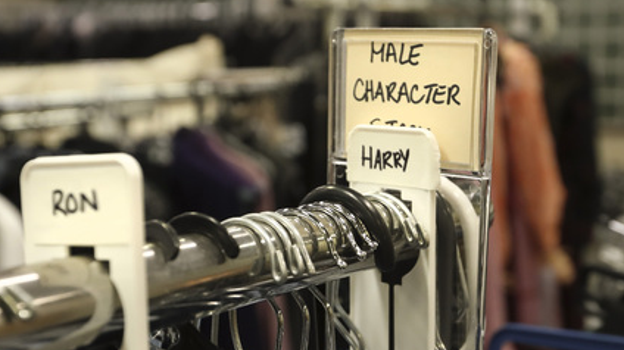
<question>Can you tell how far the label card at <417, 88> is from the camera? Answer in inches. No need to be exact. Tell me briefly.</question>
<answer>Looking through the camera, the label card at <417, 88> is about 29 inches away.</answer>
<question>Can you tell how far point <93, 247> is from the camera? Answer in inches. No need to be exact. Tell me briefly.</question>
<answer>Looking through the camera, point <93, 247> is about 23 inches away.</answer>
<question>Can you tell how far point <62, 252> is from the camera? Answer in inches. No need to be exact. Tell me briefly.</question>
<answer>Looking through the camera, point <62, 252> is about 23 inches away.</answer>
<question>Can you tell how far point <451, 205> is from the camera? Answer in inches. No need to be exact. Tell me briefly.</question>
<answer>Looking through the camera, point <451, 205> is about 29 inches away.</answer>
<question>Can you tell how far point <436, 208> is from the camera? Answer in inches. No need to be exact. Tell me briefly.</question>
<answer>Looking through the camera, point <436, 208> is about 29 inches away.</answer>
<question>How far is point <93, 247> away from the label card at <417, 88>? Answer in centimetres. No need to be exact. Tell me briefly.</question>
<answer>The 3D distance between point <93, 247> and the label card at <417, 88> comes to 23 centimetres.</answer>
